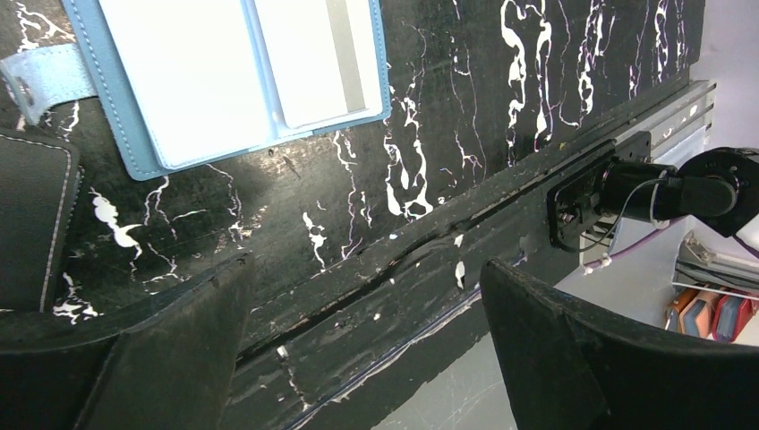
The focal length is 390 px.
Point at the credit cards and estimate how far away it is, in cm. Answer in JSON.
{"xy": [318, 54], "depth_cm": 21.3}
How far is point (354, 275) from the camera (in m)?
0.28
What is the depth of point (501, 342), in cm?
12.8
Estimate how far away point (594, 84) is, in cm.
39.4
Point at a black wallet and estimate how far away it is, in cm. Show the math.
Position in the image: (31, 224)
Edge pixels: (39, 138), (39, 310)
Apparent span = 310 - 138 = 172 px
Actual span ≈ 7.4 cm
Distance = focal length · actual span / apparent span = 390 · 7.4 / 172 = 16.8 cm
